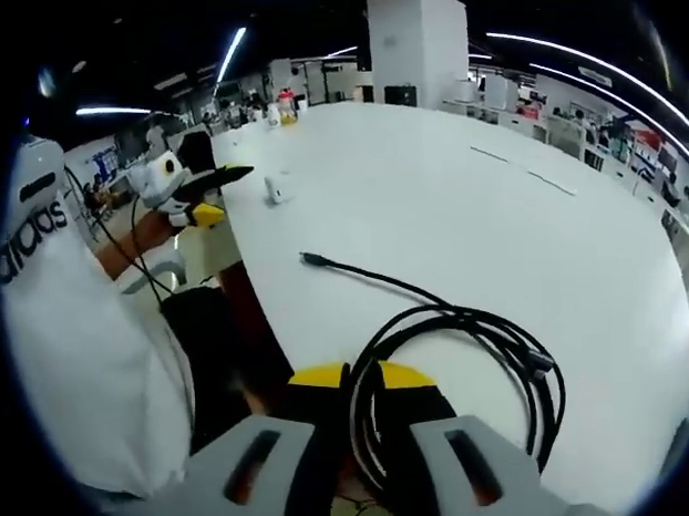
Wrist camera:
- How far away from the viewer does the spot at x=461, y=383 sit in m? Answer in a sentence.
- From where the picture was taken, the spot at x=461, y=383 is about 0.127 m away.
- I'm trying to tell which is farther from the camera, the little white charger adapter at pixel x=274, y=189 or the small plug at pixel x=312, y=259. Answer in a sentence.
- Of the little white charger adapter at pixel x=274, y=189 and the small plug at pixel x=312, y=259, the one sitting further away is the little white charger adapter.
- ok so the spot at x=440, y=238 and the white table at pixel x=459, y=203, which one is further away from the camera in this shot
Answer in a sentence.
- Comparing the spot at x=440, y=238 with the white table at pixel x=459, y=203, the object at greater depth is the white table at pixel x=459, y=203.
